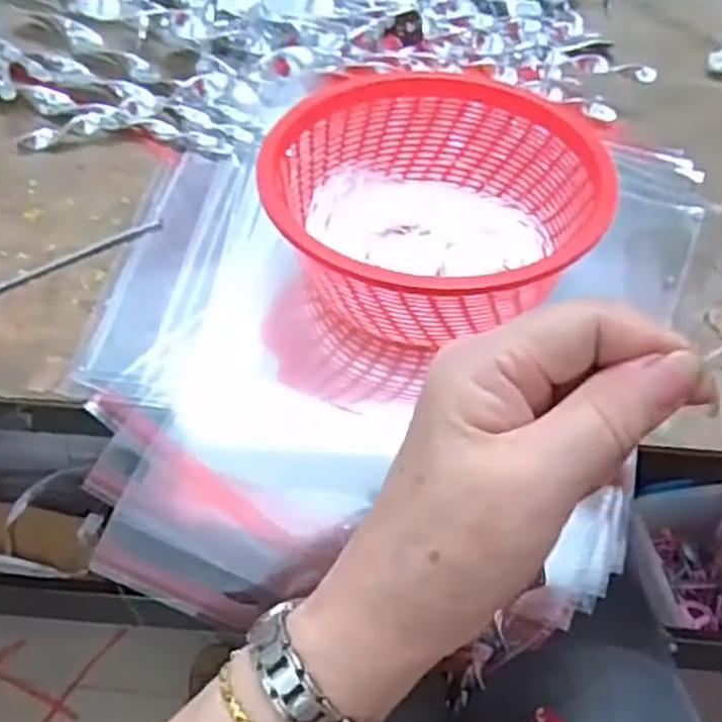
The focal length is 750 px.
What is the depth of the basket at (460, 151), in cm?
42.7
